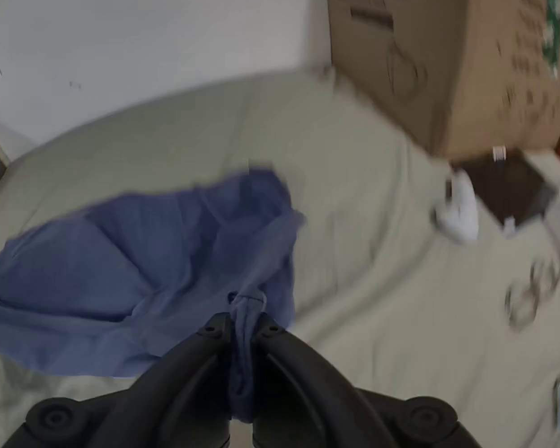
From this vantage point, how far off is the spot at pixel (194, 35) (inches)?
Approx. 24.7 inches
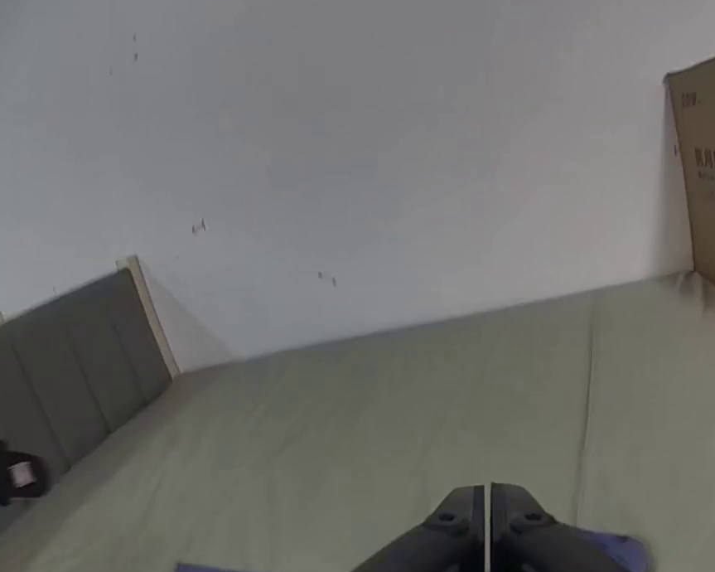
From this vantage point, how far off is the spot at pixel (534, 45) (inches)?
Approx. 37.1 inches
